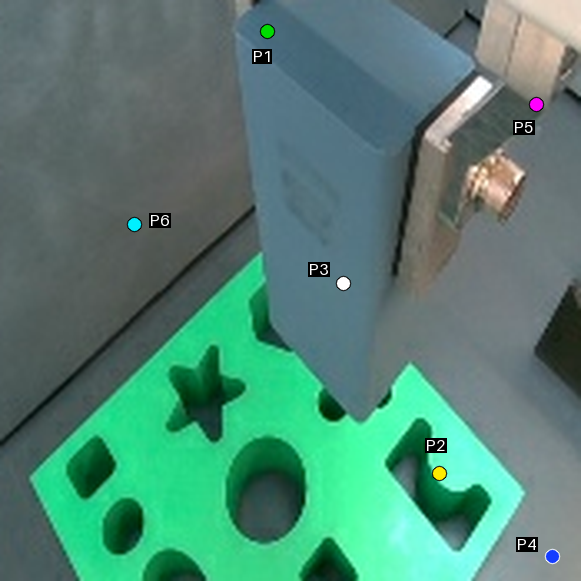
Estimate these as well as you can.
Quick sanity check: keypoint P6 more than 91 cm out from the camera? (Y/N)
N.
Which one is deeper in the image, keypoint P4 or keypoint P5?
Keypoint P4.
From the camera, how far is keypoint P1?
12.2 cm.
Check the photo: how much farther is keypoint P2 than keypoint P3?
19.4 cm.
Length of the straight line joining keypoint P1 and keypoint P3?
5.2 cm.
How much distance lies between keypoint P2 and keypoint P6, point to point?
28.1 cm.
